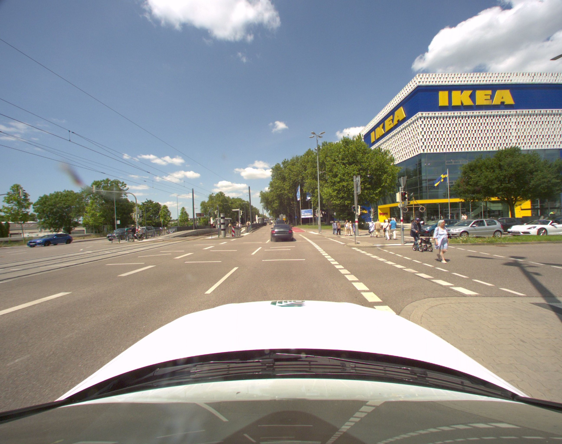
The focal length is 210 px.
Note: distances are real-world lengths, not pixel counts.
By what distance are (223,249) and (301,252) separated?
479 cm

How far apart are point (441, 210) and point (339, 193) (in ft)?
62.4

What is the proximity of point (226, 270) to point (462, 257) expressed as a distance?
28.9 feet

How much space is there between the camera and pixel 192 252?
11202mm

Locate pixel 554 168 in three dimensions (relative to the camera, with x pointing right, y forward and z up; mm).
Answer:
(32787, 25575, 6271)

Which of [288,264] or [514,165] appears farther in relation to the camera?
[514,165]

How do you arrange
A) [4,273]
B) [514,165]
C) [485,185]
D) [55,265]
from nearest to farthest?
[4,273] → [55,265] → [514,165] → [485,185]

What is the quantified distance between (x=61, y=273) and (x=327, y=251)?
33.1 ft

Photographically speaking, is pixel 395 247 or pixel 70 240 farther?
pixel 70 240

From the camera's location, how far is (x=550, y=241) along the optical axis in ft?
40.0

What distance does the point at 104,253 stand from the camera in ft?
39.6

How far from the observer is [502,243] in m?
12.1

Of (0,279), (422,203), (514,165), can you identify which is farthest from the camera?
(422,203)

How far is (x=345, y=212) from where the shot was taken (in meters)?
39.3

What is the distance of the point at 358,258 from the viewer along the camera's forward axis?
854cm

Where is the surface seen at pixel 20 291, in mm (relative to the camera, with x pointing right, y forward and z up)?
(-6274, 4983, -1652)

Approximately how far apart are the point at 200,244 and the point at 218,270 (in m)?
9.61

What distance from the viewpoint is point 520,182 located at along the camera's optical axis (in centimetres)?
2643

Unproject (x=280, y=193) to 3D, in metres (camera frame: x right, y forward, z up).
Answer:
(-1.37, 57.96, 7.36)

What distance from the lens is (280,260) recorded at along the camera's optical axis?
27.4ft

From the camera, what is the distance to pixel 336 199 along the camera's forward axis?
124 ft

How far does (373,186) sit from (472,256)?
1202 inches

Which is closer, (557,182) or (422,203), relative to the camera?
(557,182)
